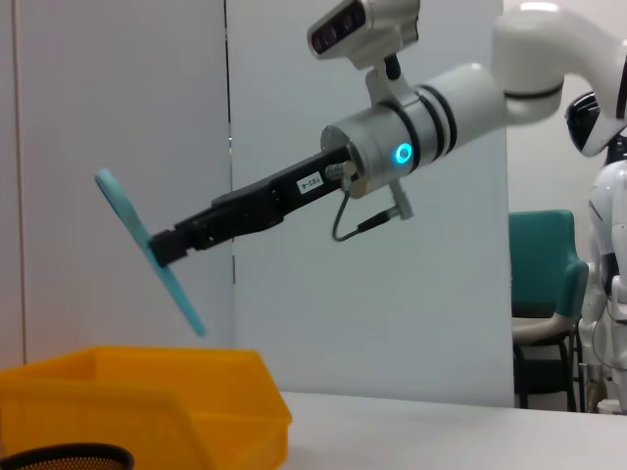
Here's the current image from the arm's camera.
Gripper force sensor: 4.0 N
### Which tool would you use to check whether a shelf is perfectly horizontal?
A spirit level

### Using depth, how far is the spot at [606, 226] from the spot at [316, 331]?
143 cm.

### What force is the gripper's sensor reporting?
4.0 N

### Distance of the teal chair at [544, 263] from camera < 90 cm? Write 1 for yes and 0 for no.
0

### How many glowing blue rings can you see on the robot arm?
One

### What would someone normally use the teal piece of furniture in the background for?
It is a chair, used for sitting on.

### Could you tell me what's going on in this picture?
A white robot arm with a black gripper is holding a long, thin light-blue object above a yellow-orange container on a white surface. Pale panels stand behind it, and a teal chair and some more white machinery are visible on the right.

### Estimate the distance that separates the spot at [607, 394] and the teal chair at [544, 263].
78 cm.

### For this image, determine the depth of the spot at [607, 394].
219 cm.

